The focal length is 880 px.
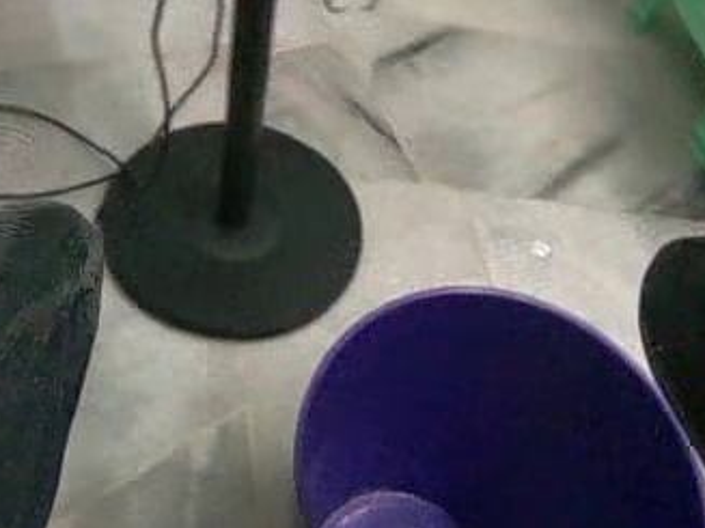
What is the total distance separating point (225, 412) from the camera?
2.847ft

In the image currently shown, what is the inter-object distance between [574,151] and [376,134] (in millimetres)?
265

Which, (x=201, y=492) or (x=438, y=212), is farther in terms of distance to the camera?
(x=438, y=212)

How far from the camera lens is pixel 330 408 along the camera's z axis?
2.097 ft

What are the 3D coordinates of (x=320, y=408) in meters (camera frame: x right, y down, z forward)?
(-0.022, 0.097, 0.600)

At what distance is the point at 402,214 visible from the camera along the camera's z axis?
1033mm

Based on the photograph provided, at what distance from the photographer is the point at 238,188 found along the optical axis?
89.9cm

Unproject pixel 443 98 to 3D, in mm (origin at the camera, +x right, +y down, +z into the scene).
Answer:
(119, -218, 1152)

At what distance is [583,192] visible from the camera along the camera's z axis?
111.3 centimetres

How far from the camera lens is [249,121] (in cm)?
82.5

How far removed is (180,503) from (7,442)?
78.7cm

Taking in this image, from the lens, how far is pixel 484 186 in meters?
1.083

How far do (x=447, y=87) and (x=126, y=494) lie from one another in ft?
2.160

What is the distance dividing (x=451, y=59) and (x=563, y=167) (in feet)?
0.707

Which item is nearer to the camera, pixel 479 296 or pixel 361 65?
pixel 479 296

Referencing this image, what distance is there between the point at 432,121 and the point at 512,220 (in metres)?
0.169

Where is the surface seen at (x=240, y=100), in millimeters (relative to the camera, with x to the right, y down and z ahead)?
(-104, -151, 802)

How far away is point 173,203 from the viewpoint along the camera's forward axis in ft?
3.115

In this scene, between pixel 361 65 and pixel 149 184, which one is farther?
pixel 361 65

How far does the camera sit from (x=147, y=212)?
939mm

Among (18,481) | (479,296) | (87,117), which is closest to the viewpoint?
(18,481)

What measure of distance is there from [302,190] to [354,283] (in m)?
0.121

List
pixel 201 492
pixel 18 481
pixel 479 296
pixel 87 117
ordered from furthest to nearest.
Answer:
pixel 87 117 > pixel 201 492 > pixel 479 296 > pixel 18 481
